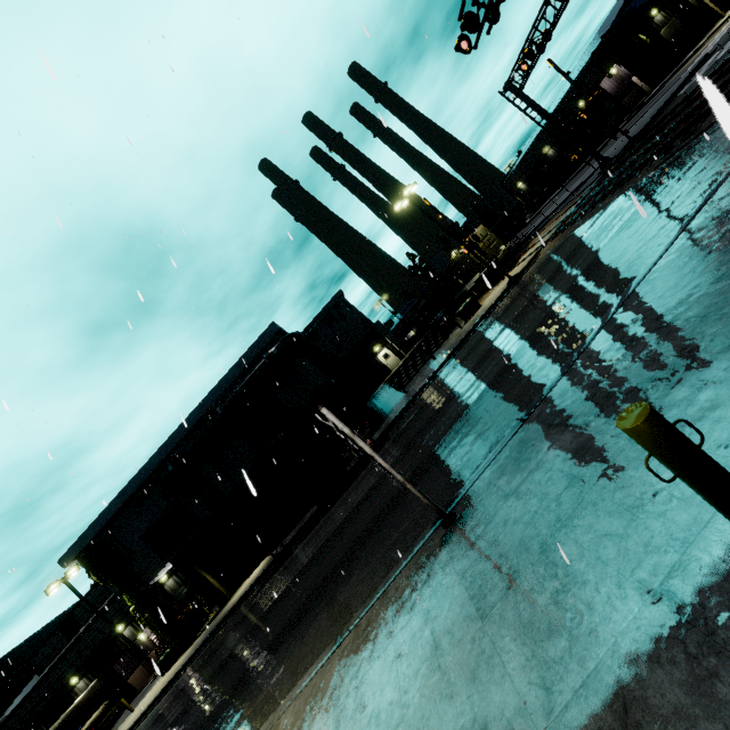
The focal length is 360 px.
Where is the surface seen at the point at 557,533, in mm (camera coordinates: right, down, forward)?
(2016, 1765, 3828)

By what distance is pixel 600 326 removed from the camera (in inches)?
261

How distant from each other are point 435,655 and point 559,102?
63.5m

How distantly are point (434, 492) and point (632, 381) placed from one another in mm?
5041

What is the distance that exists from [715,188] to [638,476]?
22.0ft

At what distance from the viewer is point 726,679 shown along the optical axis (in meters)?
1.98

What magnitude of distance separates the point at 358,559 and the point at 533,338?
25.9ft

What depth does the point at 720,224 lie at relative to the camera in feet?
18.8

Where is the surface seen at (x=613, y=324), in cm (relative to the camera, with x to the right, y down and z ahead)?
(430, -70, 632)

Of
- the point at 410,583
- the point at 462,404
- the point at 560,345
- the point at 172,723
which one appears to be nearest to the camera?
the point at 410,583

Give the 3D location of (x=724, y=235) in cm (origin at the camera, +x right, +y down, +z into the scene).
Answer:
(528, -190, 536)

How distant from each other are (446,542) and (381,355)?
35459 millimetres

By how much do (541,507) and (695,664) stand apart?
2.23 meters

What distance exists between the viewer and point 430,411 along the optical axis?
51.9 ft

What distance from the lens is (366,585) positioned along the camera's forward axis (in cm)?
780

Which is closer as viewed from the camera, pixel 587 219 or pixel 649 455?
pixel 649 455

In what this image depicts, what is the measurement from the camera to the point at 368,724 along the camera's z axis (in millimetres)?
4113

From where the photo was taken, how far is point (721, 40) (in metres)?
24.8

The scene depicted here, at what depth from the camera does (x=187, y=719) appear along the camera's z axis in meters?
12.3

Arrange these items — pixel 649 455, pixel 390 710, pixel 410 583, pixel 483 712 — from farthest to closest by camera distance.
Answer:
pixel 410 583 → pixel 390 710 → pixel 483 712 → pixel 649 455

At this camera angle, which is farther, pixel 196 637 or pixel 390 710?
pixel 196 637

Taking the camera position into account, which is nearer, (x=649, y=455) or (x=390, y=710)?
(x=649, y=455)

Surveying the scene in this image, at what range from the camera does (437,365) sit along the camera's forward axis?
23281 mm
